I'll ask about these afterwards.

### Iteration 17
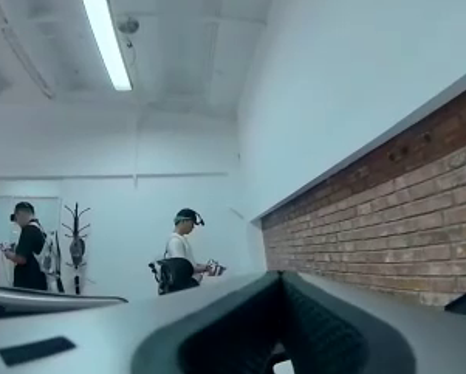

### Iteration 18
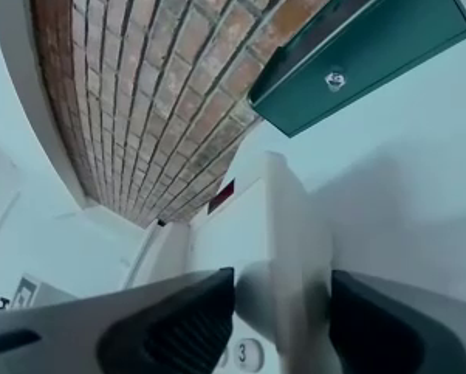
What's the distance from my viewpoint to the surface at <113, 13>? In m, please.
It's roughly 0.41m from the lens.
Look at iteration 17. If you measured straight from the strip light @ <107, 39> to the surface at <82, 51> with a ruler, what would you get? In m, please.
The distance is about 0.91m.
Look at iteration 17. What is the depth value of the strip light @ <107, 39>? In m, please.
The depth is 1.89m.
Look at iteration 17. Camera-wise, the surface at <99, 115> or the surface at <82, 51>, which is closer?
The surface at <82, 51> sits closer.
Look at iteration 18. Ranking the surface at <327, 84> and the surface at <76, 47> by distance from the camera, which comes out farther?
That would be the surface at <76, 47>.
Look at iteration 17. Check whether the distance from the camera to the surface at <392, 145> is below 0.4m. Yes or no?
no
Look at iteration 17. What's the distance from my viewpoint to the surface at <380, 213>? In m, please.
About 0.93m from the camera.
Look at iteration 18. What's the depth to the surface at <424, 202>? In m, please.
It's 0.11m away.
